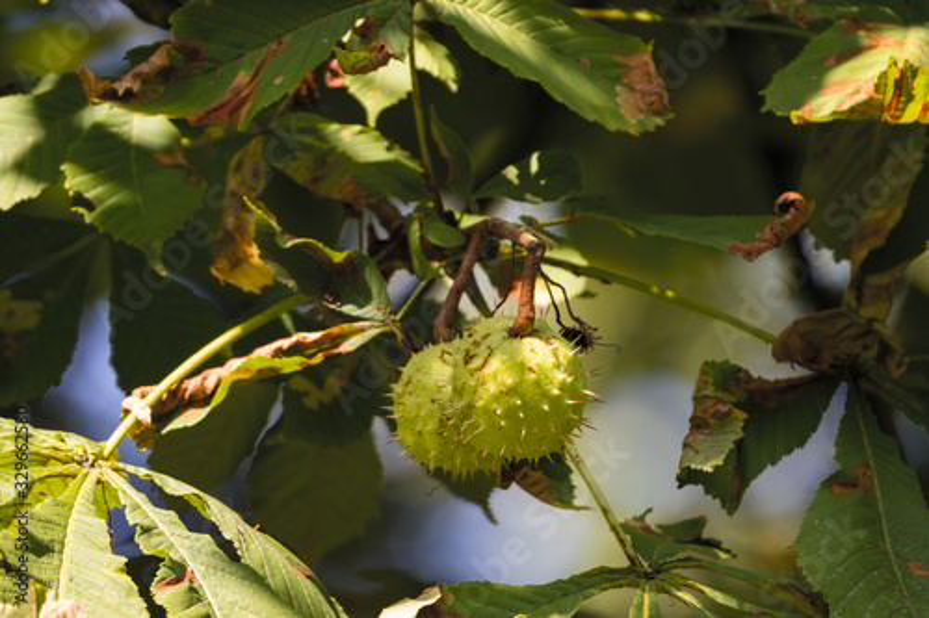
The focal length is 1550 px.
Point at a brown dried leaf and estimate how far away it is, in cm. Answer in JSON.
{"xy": [216, 375], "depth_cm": 42.3}
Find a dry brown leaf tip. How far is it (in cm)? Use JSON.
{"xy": [777, 227], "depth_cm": 43.4}
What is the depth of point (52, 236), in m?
0.518
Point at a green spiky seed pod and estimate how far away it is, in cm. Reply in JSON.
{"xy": [489, 398], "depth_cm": 40.1}
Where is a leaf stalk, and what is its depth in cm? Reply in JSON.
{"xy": [199, 360], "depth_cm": 43.7}
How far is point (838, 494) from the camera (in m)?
0.446
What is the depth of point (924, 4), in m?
0.472
